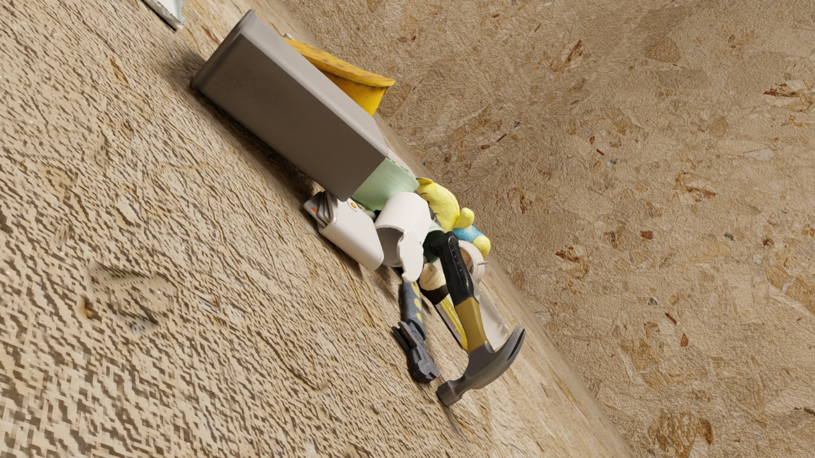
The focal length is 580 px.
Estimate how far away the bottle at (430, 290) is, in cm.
91.5
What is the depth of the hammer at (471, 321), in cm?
78.5
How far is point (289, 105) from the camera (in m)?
0.693
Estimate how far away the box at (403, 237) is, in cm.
82.9
